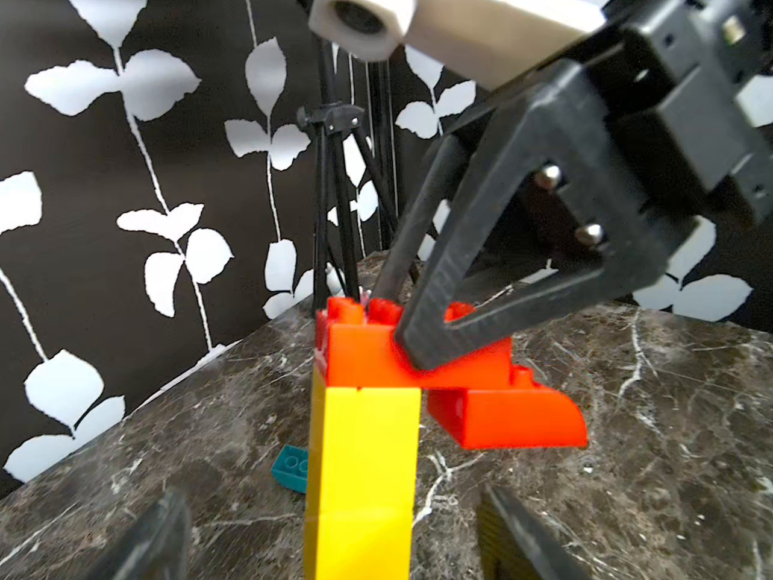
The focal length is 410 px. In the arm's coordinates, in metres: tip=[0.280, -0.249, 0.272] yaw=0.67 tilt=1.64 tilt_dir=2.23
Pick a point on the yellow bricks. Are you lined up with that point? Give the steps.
Yellow bricks: at (359, 486)
Where the gripper would land if it went straight down: below the image
Error right in the image ≈ 0.007 m
Error up in the image ≈ 0.028 m
Image right, in the arm's axes = (cos(yaw), sin(yaw)) = (cos(0.67), sin(0.67)) = (0.784, 0.621)
Image up, in the arm's axes = (-sin(yaw), cos(yaw)) = (-0.621, 0.784)
Move = error right · image right + error up · image up = 0.007 · (0.784, 0.621) + 0.028 · (-0.621, 0.784) = (-0.012, 0.026) m
Target = tip + move = (0.280, -0.249) + (-0.012, 0.026) = (0.268, -0.223) m
Distance to move = √((-0.012)² + 0.026²) = 0.029 m
Lined up (within 0.02 m)? 0.029 ≥ 0.02, so no
